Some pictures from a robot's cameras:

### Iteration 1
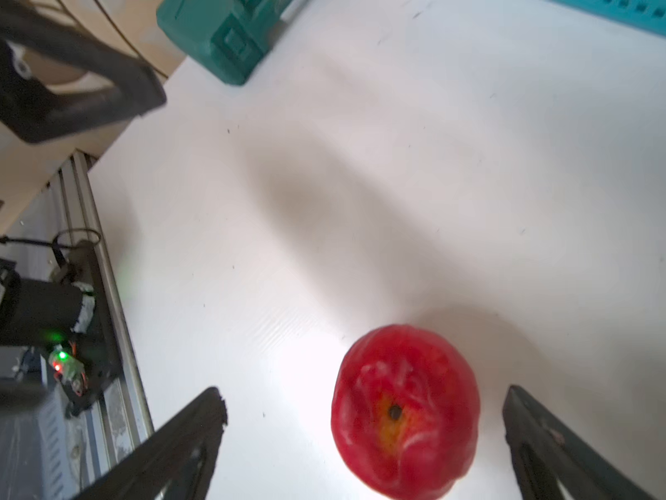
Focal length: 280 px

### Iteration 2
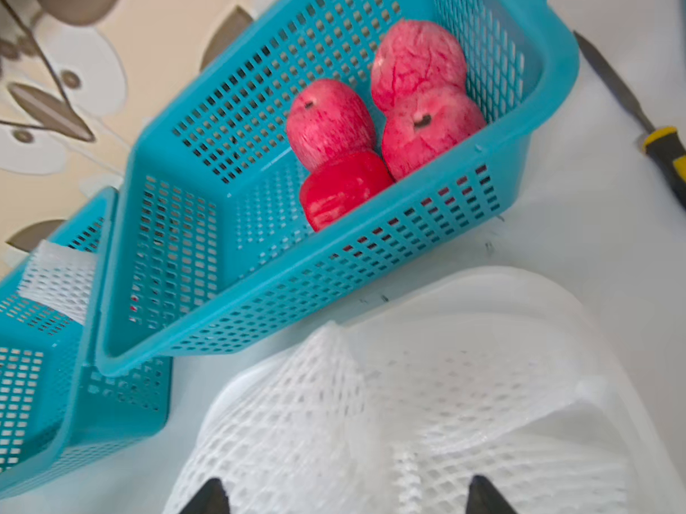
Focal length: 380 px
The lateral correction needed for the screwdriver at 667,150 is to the right.
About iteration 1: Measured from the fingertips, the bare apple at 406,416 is 37 mm away.
